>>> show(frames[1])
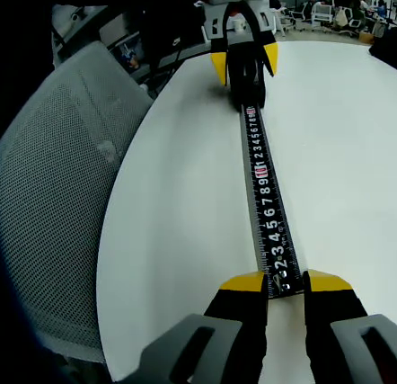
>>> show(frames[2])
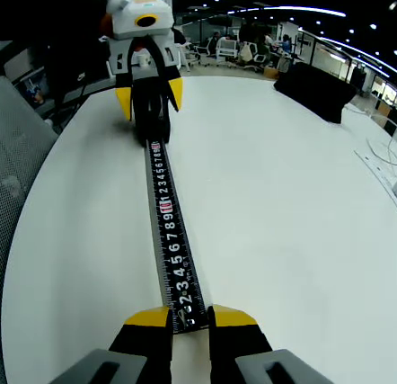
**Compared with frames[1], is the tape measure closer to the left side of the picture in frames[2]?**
Yes.

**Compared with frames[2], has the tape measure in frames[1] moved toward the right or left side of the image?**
Right.

